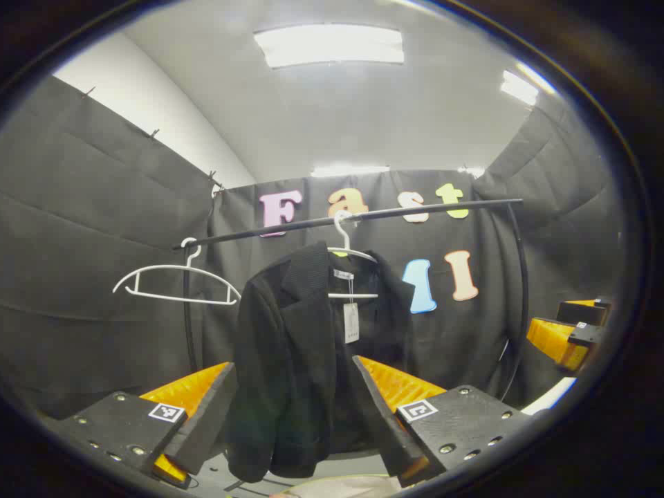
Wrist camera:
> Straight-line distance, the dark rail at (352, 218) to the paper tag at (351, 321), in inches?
Just about 10.1 inches.
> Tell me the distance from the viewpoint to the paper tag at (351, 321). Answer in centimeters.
Roughly 46.3 centimeters from the viewpoint.
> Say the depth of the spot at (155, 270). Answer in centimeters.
81.9 centimeters.
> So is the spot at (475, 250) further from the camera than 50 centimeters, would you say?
yep
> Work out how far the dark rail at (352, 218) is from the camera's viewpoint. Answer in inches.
The depth is 19.2 inches.
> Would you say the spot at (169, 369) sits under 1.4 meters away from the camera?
yep
